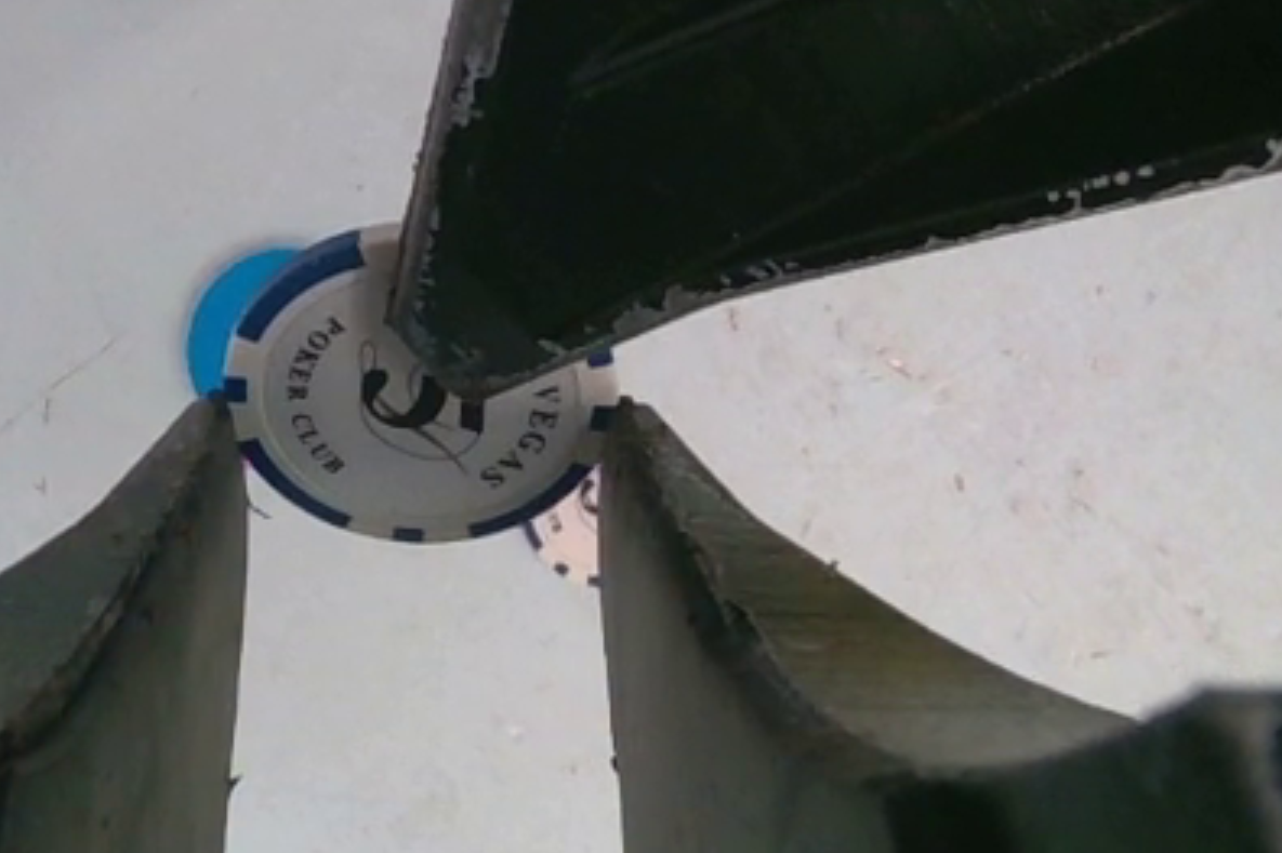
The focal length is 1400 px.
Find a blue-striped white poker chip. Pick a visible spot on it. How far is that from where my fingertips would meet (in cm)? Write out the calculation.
Where the fingertips would meet: at (428, 435), depth ≈ 14.9 cm
Blue-striped white poker chip: at (410, 465), depth ≈ 14.6 cm
Forward = object depth - fingertip depth = 14.6 - 14.9 = -0.3 cm
Right of the fingertips ≈ -0.2 cm
Down from the fingertips ≈ 0.3 cm
Straight-line distance = sqrt(forward^2 + right^2 + down^2) = sqrt((-0.3)^2 + (-0.2)^2 + 0.3^2) = 0.5 cm
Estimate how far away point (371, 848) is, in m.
0.33
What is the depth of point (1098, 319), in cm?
31.3
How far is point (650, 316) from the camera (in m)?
0.12
